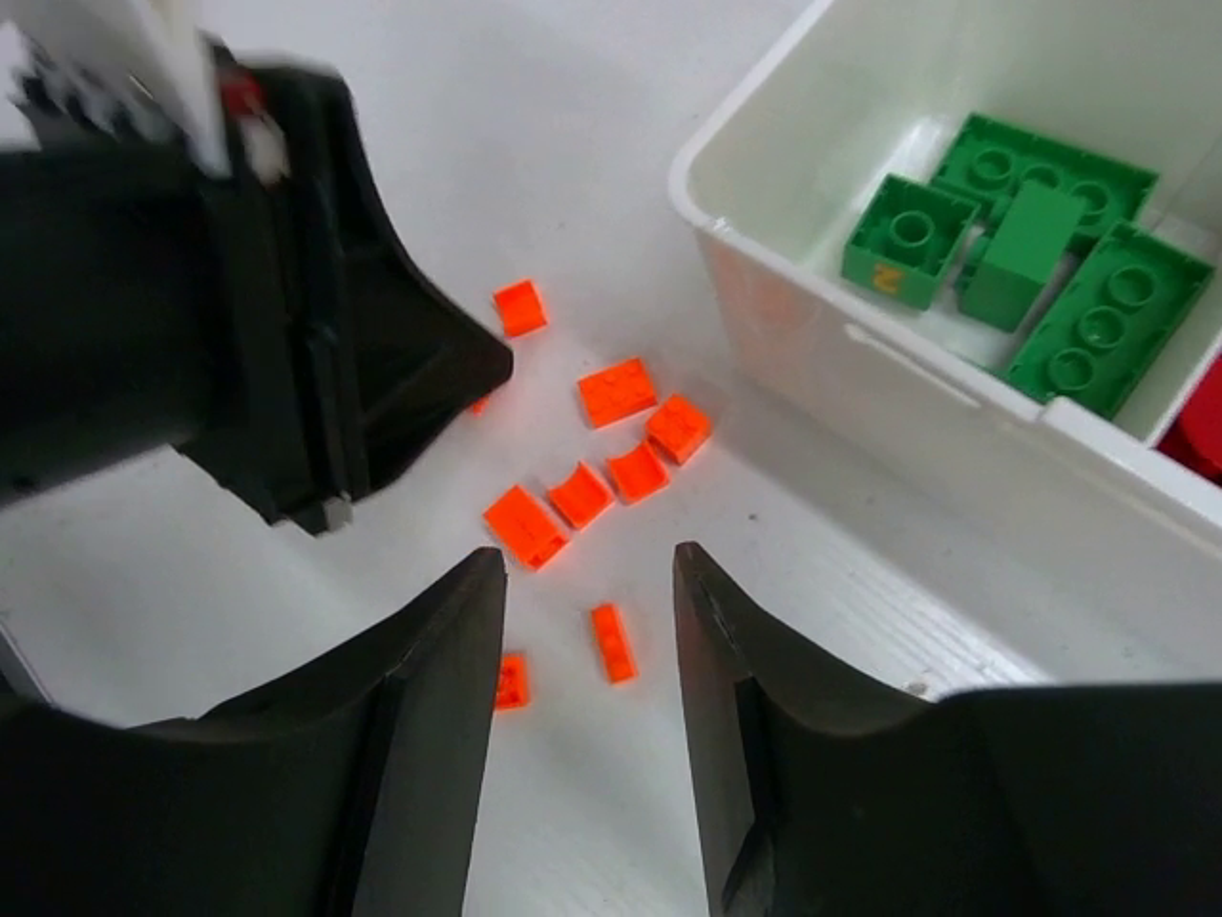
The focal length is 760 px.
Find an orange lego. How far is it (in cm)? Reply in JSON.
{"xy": [617, 392], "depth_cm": 25.4}
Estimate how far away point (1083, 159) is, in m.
0.245
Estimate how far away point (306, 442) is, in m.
0.170
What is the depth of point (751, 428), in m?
0.253
